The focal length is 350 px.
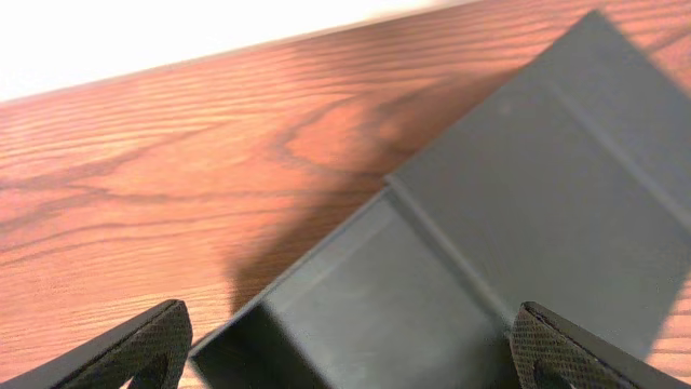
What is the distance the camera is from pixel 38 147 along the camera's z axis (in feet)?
1.16

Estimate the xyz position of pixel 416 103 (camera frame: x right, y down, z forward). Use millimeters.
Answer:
(61, -82, 313)

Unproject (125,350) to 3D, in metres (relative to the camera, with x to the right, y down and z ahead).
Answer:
(-0.045, 0.031, 0.070)

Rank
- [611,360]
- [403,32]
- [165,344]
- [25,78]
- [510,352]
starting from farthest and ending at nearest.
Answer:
[25,78] → [403,32] → [510,352] → [165,344] → [611,360]

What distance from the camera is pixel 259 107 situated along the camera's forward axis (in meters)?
0.33

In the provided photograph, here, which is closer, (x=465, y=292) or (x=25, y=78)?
(x=465, y=292)

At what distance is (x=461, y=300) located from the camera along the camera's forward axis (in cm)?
29.3

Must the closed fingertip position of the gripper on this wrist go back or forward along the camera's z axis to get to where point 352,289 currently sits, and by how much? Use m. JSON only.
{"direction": "forward", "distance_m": 0.206}

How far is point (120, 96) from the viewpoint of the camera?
0.35 m

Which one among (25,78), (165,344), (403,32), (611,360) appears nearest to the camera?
(611,360)

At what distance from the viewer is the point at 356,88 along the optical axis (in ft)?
1.05

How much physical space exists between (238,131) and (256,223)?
0.289 feet

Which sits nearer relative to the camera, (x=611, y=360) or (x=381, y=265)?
(x=611, y=360)

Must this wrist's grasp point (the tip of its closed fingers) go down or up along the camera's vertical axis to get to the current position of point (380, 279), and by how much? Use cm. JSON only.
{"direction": "down", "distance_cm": 3.8}

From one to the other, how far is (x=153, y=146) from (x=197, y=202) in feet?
0.24

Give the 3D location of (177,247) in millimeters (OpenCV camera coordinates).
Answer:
(-159, 50, 326)

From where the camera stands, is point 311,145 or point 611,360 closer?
point 611,360

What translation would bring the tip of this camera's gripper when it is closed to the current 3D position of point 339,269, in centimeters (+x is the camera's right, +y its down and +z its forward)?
(-0.6, 3.1, 20.8)

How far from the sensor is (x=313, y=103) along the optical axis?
323mm

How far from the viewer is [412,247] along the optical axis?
0.30 m

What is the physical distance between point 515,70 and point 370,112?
13.2 cm

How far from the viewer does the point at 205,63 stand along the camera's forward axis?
0.34 metres

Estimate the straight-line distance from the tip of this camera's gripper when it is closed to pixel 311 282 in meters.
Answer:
0.22

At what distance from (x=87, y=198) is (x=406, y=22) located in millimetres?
349

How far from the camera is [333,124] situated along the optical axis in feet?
1.05

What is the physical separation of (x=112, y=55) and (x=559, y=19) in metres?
0.42

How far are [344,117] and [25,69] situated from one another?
320mm
